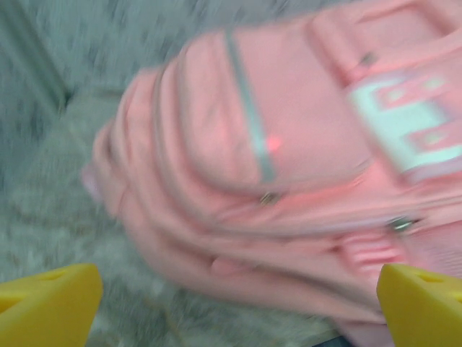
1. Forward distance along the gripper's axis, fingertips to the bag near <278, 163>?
12.6 centimeters
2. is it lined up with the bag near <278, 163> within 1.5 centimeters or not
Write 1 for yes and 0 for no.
0
